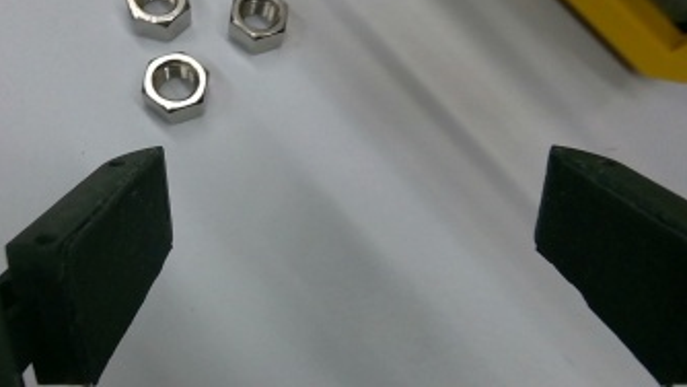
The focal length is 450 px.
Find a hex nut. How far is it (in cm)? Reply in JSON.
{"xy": [173, 66], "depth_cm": 15.6}
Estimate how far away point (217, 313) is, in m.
0.141
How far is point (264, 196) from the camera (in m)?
0.156
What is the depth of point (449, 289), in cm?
16.0
